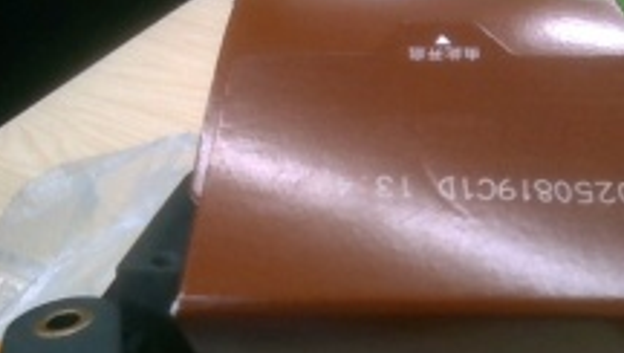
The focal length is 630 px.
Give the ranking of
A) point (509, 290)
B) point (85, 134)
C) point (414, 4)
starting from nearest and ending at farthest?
point (509, 290), point (414, 4), point (85, 134)

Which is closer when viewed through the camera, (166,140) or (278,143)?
(278,143)

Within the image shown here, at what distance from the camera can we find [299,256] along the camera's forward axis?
6.6 cm

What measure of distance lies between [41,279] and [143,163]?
0.072 m

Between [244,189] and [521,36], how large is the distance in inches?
1.75

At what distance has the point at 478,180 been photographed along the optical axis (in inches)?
2.76

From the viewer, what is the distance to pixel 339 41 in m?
0.086

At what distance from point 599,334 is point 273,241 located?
0.035m

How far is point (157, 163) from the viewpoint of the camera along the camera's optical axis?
302 mm

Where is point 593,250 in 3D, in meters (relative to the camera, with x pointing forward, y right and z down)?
(0.064, 0.030, 0.008)

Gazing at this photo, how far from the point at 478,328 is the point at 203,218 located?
0.031 m

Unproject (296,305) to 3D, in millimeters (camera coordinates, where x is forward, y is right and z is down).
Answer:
(63, -1, 13)

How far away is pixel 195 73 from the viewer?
552 mm

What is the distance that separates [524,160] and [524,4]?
3.0 centimetres

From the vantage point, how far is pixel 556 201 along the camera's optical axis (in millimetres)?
68

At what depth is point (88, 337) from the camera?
69 millimetres

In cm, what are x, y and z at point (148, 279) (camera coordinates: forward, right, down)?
(7.6, -1.9, 1.2)

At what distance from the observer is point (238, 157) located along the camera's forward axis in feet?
0.245

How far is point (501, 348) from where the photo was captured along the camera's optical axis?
2.62 inches

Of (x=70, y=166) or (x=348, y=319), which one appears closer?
(x=348, y=319)

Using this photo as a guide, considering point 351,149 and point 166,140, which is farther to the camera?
point 166,140

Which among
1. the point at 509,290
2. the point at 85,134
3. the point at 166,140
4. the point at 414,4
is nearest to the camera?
the point at 509,290
